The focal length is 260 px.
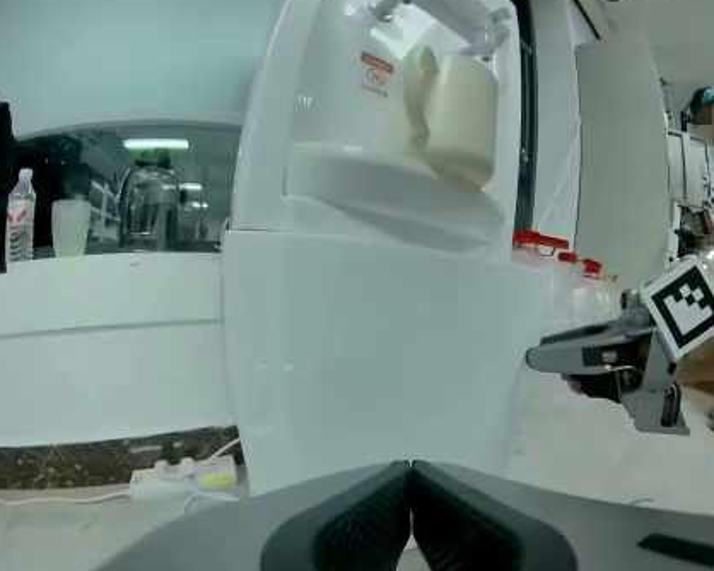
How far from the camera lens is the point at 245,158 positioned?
0.503 ft

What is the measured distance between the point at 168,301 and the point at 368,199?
36.2cm

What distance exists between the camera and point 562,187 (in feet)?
3.351

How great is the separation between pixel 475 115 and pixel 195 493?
59.7 cm

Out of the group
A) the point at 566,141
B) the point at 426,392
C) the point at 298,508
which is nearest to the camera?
the point at 298,508

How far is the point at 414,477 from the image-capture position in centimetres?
8.3

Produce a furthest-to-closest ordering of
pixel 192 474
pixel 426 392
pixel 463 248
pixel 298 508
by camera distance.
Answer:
pixel 192 474 > pixel 463 248 > pixel 426 392 > pixel 298 508

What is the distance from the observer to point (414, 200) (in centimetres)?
18.4

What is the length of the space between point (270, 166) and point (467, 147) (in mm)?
128

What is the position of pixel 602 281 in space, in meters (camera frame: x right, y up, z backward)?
(0.890, 0.055, -0.702)

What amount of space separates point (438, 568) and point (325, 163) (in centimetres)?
21.9

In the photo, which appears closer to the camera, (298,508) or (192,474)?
(298,508)

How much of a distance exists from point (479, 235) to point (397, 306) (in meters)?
0.117

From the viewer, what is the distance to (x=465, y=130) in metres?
0.160

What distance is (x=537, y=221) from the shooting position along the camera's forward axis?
1.143 meters

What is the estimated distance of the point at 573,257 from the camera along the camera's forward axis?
647 mm

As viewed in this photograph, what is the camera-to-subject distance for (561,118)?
1016 millimetres

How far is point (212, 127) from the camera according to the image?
26.65 inches

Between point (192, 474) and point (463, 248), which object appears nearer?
point (463, 248)

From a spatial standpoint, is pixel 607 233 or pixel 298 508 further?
pixel 607 233

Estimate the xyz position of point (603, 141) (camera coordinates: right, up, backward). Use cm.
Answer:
(110.0, 75.5, -83.3)

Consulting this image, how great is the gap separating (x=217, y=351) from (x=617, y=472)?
85.3 centimetres

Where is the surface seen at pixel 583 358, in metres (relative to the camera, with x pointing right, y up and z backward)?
(0.204, -0.060, -0.173)
